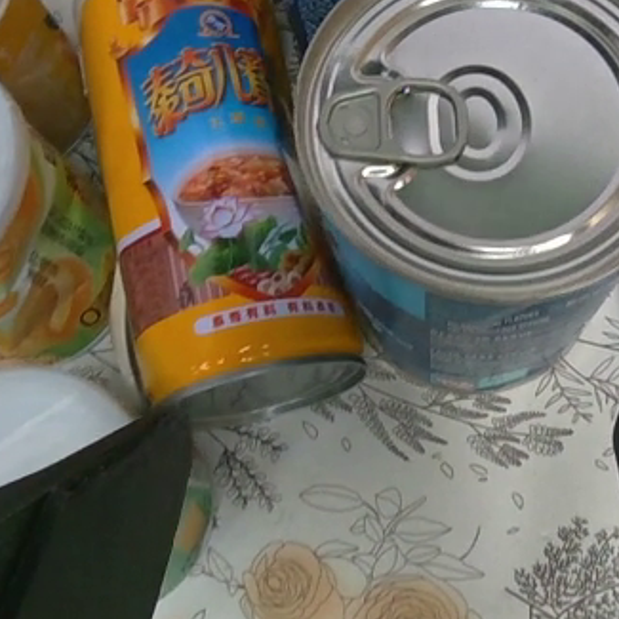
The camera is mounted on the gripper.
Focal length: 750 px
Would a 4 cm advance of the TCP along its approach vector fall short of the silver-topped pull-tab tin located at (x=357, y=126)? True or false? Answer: true
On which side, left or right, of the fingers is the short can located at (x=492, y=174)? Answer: right
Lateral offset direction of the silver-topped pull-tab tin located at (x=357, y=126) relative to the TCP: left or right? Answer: left
